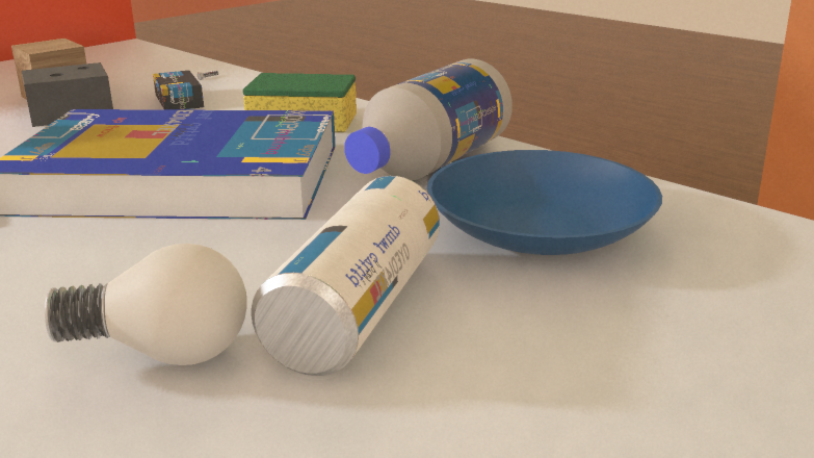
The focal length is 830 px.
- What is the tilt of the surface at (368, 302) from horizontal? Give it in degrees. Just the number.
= 74
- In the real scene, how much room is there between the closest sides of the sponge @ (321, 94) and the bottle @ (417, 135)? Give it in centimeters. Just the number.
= 7.0
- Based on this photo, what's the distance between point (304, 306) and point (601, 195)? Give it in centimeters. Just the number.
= 26.2
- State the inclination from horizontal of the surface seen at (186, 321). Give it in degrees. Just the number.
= 77
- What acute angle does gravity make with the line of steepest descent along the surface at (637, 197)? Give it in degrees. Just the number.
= 42
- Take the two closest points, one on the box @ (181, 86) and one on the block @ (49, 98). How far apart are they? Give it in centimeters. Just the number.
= 4.5
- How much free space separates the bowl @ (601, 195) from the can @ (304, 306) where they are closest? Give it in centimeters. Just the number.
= 0.8
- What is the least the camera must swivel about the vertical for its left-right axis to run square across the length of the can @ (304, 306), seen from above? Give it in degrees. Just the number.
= 19
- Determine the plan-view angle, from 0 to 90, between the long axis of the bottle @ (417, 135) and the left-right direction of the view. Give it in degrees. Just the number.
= 55
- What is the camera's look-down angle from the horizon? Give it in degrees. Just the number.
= 25
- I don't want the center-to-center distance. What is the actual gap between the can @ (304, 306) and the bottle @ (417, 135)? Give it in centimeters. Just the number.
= 7.3
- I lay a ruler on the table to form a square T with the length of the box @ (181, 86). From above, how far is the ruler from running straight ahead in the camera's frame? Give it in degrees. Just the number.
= 67
